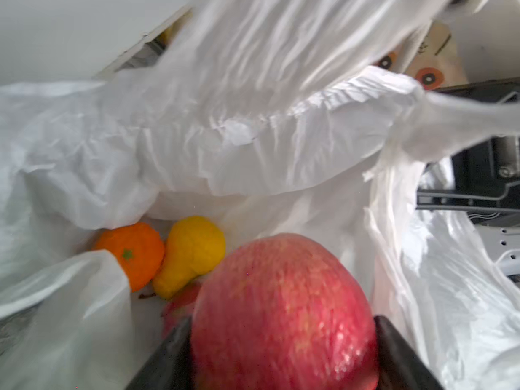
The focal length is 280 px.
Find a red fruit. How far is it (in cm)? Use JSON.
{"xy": [283, 342], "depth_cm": 6.8}
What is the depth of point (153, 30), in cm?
25.2
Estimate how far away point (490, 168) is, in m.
0.153
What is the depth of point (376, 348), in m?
0.079
